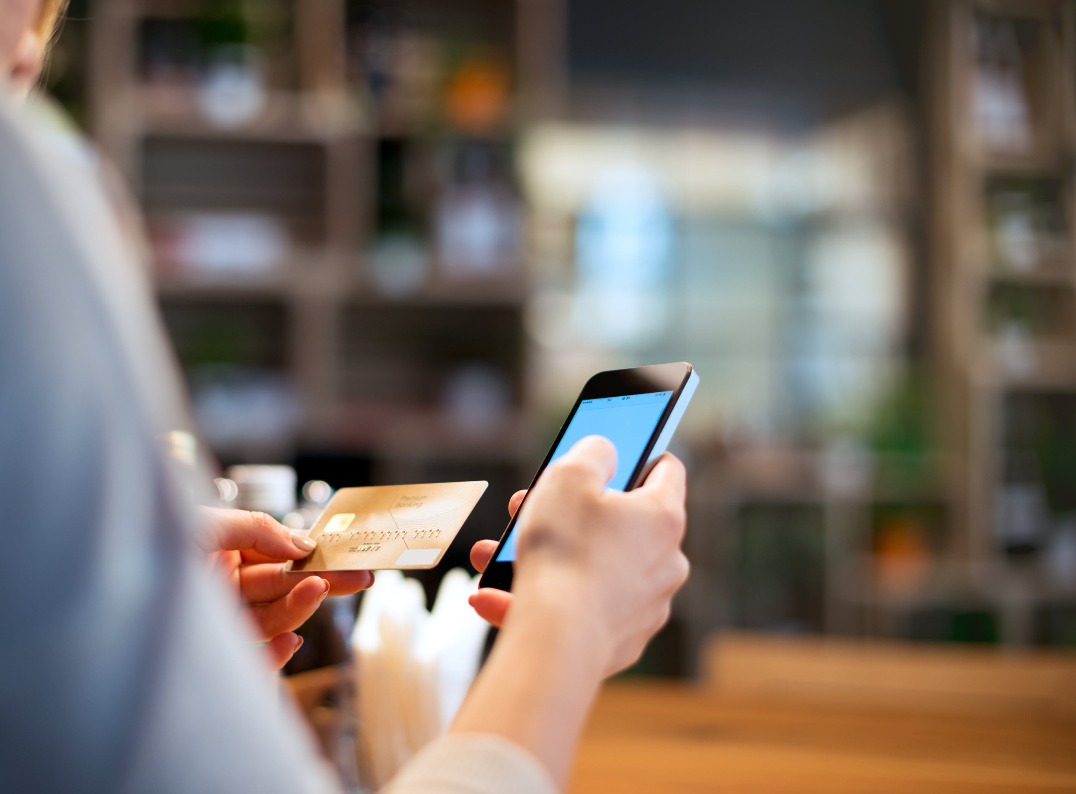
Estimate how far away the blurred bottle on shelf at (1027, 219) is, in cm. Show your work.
Edge pixels: (1027, 178), (1027, 272)
Physical span across the line of sight ~ 33.6 cm
Apparent span = 272 - 178 = 94 px
Focal length ~ 940 px
Depth = focal length * physical span / apparent span = 940 * 33.6 / 94 = 336.0 cm
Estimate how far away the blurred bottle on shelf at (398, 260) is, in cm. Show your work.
Edge pixels: (398, 232), (398, 296)
Physical span across the line of sight ~ 20.0 cm
Apparent span = 296 - 232 = 64 px
Depth = focal length * physical span / apparent span = 940 * 20.0 / 64 = 293.8 cm
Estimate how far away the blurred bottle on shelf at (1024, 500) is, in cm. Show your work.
Edge pixels: (1021, 448), (1021, 553)
Physical span across the line of sight ~ 36.9 cm
Apparent span = 553 - 448 = 105 px
Depth = focal length * physical span / apparent span = 940 * 36.9 / 105 = 330.3 cm
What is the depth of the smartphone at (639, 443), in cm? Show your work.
Edge pixels: (632, 368), (510, 590)
Physical span across the line of sight ~ 14.3 cm
Apparent span = sqrt((632 - 510)**2 + (590 - 368)**2) = 253 px
Depth = focal length * physical span / apparent span = 940 * 14.3 / 253 = 53.1 cm
